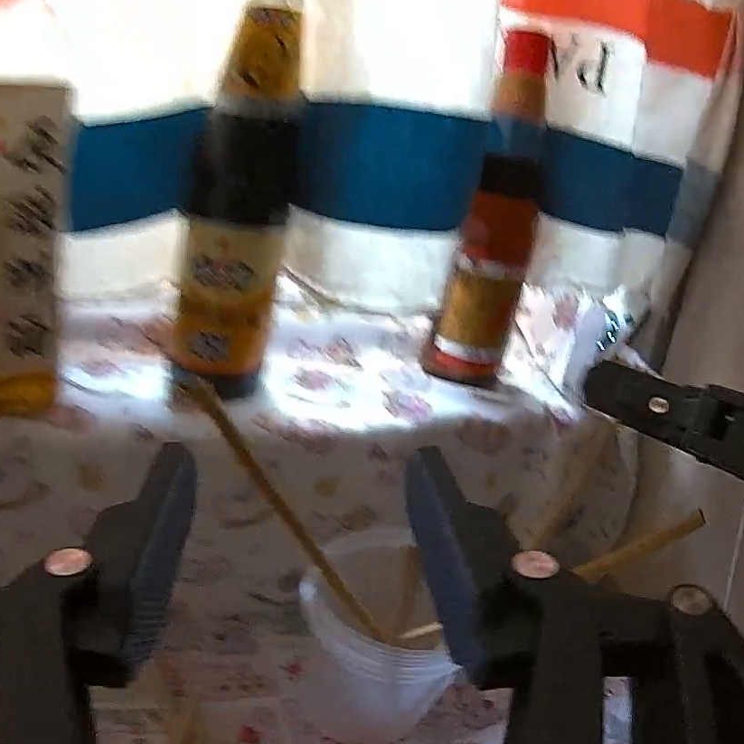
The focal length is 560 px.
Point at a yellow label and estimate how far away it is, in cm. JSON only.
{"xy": [230, 267], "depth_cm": 28.2}
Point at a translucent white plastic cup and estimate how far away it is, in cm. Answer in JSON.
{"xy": [366, 691], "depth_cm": 21.6}
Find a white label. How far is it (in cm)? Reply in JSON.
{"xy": [4, 156], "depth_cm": 20.7}
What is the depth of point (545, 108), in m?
0.334
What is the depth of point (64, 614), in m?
0.067
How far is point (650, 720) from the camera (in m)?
0.052
